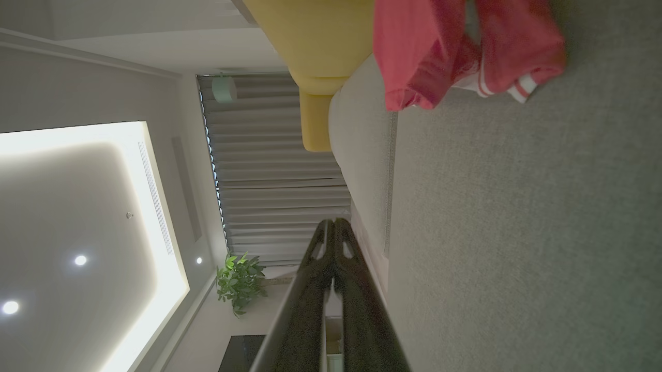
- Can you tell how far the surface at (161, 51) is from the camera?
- ~63.7 inches
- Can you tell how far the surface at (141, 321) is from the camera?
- ~84.3 inches
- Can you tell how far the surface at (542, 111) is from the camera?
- ~8.5 inches
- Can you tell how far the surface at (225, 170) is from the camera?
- ~111.5 inches
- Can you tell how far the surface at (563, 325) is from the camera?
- ~8.0 inches
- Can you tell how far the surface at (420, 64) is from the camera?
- ~8.4 inches
